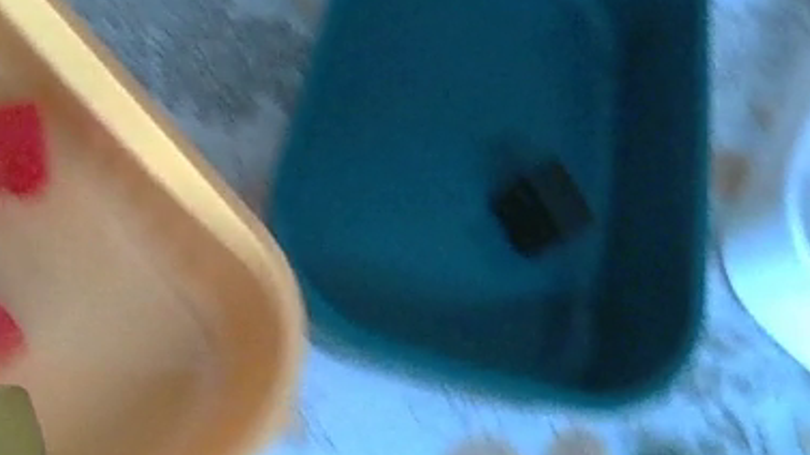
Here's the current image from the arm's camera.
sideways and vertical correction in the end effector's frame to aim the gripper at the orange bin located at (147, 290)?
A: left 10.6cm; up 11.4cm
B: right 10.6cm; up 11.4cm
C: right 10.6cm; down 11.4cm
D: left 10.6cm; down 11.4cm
D
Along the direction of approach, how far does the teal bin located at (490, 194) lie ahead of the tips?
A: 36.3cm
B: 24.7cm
B
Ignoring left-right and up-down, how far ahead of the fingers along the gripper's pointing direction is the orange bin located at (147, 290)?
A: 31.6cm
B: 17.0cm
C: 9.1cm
B
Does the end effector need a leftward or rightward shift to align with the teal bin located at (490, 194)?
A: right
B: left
A
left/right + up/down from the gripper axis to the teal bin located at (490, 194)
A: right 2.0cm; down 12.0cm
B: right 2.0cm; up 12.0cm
A
